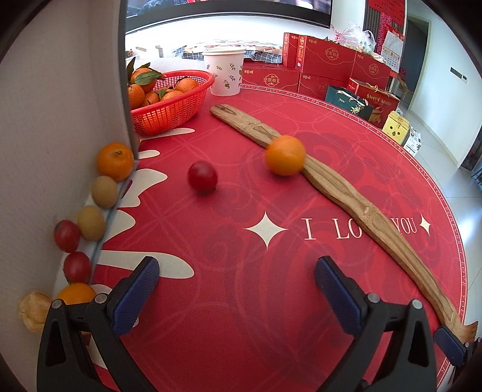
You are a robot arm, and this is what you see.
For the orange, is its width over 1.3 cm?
Yes.

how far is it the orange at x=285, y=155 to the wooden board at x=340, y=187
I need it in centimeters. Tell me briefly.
Roughly 5.9 cm in a straight line.

